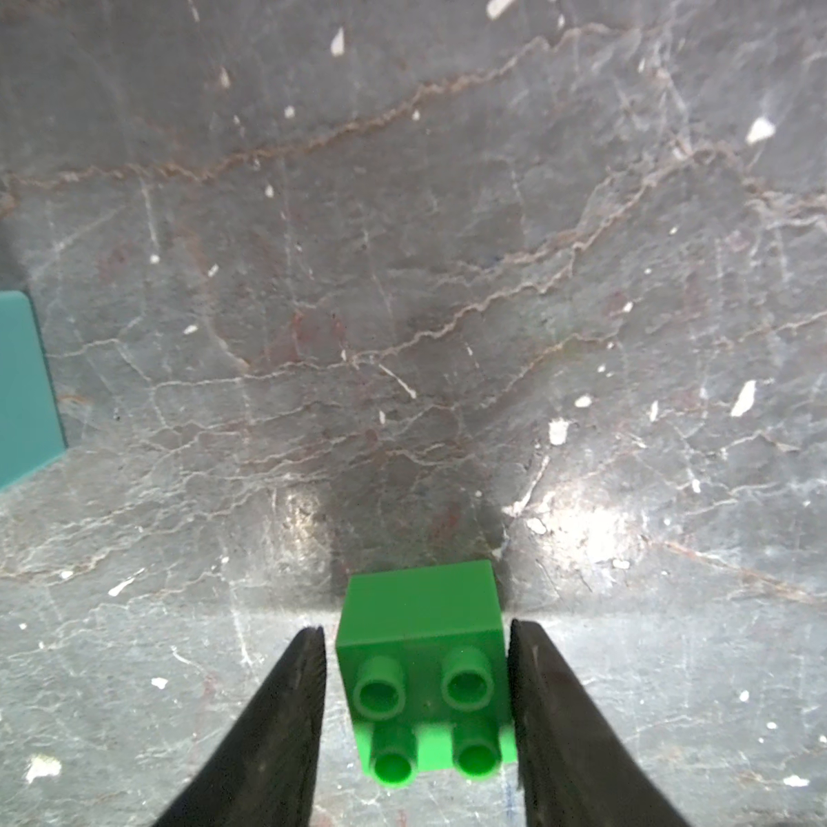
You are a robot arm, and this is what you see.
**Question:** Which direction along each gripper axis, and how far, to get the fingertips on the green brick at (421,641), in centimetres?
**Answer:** In the end effector's own frame, reaching the green brick at (421,641) takes a move of 0.1 cm to the right, 1.4 cm up and 0.7 cm back.

